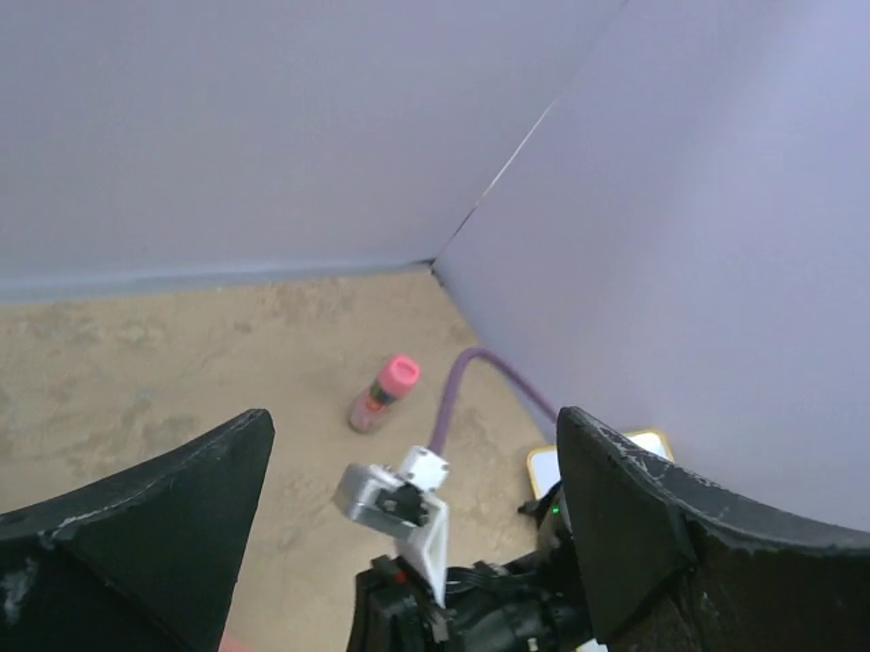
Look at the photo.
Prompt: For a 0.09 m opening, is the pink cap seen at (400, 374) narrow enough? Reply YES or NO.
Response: YES

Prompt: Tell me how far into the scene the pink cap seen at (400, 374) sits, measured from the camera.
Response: 0.619 m

